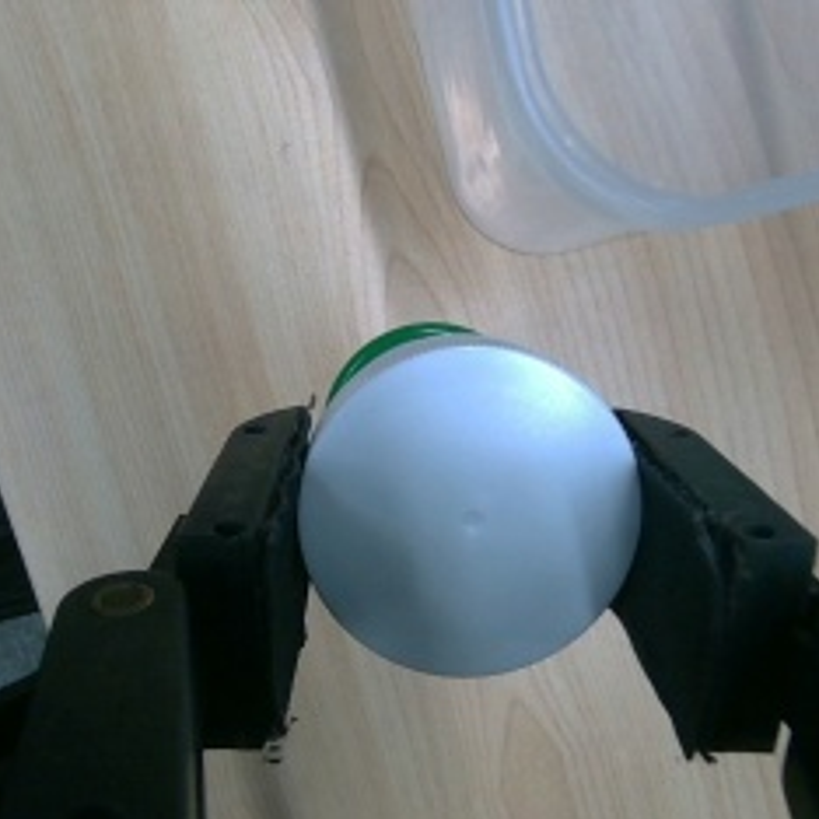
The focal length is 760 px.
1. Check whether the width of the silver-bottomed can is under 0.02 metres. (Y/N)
N
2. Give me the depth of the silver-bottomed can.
0.087 metres
